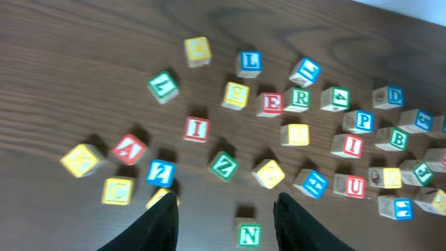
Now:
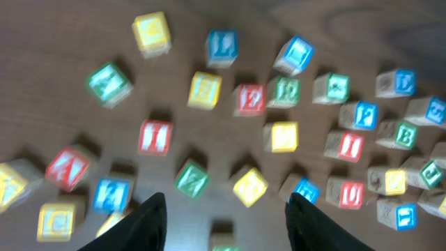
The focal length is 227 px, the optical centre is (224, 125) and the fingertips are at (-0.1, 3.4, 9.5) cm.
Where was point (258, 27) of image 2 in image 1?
[277, 50]
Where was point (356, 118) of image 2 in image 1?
[357, 122]
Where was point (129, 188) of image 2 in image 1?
[174, 169]
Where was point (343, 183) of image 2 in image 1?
[348, 176]
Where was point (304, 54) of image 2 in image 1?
[313, 70]
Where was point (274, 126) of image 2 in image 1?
[290, 125]
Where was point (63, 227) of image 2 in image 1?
[122, 196]
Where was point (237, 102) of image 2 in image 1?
[262, 104]
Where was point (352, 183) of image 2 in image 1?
[355, 177]
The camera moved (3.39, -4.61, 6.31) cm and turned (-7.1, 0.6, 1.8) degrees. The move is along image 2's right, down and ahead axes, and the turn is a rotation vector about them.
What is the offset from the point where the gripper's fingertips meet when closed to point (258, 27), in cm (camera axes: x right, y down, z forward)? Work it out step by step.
Match in image 1: (277, 50)
Lens distortion: small
Corrected for the turn = (277, 50) rotated by (7.1, -0.6, -1.8) degrees = (274, 16)
Shift in x = 274 - 258 = 16 px
Pixels from centre = 274 - 224 = 50 px
Depth = (focal length * move right - pixels from centre * move ahead) / shift = (227 * 3.39 - 50 * 6.31) / 16 = (769.53 - 315.5) / 16 = 454.03 / 16 = 28.4 cm
Right of the camera = (x - centre x) * depth / focal length = (258 - 224) * 28.4 / 227 = 4.3 cm
Down from the camera = (y - centre y) * depth / focal length = (27 - 125) * 28.4 / 227 = -12.3 cm
Offset = (right, down, depth) - fingertips = (4.3, -12.3, 28.4) - (-0.1, 3.4, 9.5) = (4.4, -15.7, 18.9) cm
Between the fingers? no
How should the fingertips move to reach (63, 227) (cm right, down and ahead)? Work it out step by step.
Match in image 1: (122, 196)
Lens distortion: small
Corrected for the turn = (122, 196) rotated by (7.1, -0.6, -1.8) degrees = (124, 169)
Shift in x = 124 - 63 = 61 px
Pixels from centre = 124 - 224 = -100 px
Depth = (focal length * move right - pixels from centre * move ahead) / shift = (227 * 3.39 - (-100) * 6.31) / 61 = (769.53 - (-631)) / 61 = 1400.53 / 61 = 23.0 cm
Right of the camera ~ -16.5 cm
Down from the camera ~ 10.5 cm
Offset = (right, down, depth) - fingertips = (-16.5, 10.5, 23.0) - (-0.1, 3.4, 9.5) = (-16.4, 7.1, 13.5) cm
Between the fingers? no
